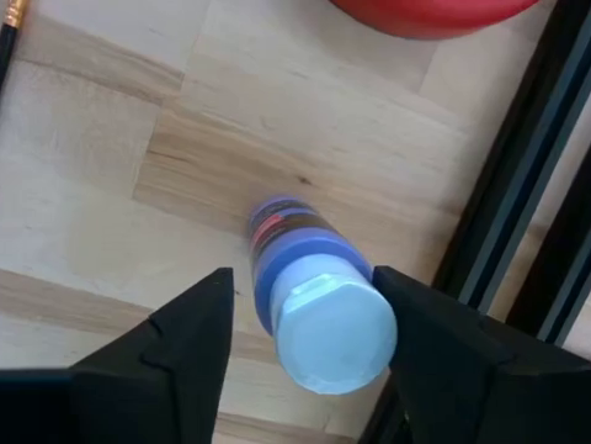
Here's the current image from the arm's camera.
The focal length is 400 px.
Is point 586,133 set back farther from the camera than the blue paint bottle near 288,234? yes
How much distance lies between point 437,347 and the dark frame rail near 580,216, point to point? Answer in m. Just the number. 0.174
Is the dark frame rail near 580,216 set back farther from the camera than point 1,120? yes
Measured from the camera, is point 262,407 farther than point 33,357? yes
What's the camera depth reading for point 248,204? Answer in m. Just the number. 0.174
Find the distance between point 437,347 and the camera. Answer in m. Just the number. 0.077
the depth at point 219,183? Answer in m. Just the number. 0.170
